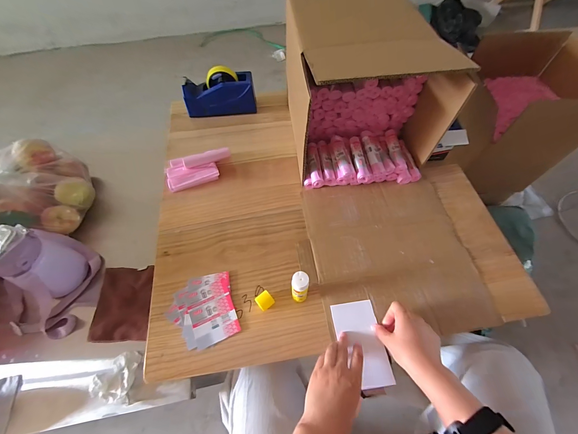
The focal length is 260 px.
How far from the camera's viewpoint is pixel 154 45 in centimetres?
179.7

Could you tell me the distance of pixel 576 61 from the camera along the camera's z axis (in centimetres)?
74.0

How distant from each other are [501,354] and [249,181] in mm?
632

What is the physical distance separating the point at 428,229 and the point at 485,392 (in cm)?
31.3

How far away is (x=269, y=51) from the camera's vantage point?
6.064 ft

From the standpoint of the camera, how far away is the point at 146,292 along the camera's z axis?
0.59m

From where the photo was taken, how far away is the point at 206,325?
0.50 metres

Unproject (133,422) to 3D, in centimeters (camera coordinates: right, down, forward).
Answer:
(-53.3, 70.4, 90.7)

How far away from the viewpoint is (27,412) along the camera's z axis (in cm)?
51.4

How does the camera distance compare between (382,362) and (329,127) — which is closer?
(382,362)

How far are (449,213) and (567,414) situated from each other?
831 mm

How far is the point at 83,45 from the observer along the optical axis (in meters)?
1.62

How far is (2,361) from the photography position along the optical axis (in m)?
0.56

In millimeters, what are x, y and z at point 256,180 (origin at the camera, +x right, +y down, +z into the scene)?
(-87, -96, 701)

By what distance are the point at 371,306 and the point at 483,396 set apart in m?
0.23

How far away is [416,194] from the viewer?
649 millimetres

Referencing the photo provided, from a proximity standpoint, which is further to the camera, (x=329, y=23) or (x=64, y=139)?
(x=64, y=139)

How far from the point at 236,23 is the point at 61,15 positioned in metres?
1.03

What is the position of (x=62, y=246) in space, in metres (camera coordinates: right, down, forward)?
(-0.481, 0.063, 0.559)

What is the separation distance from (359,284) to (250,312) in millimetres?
225

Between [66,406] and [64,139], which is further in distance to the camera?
[64,139]

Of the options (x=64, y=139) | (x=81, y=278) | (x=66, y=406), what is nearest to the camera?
(x=66, y=406)

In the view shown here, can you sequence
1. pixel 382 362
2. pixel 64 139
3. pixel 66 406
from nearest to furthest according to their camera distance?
pixel 382 362
pixel 66 406
pixel 64 139
